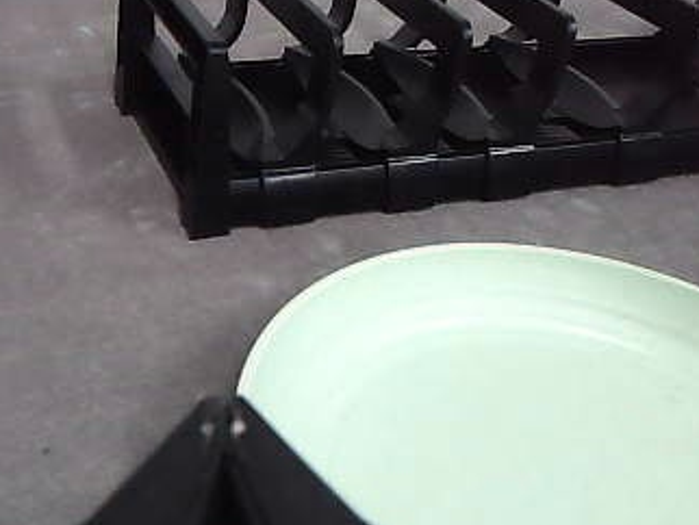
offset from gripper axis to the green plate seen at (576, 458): Right: 0.105 m and down: 0.095 m.
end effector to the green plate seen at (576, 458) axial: 0.137 m.
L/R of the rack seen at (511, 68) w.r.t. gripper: Right.
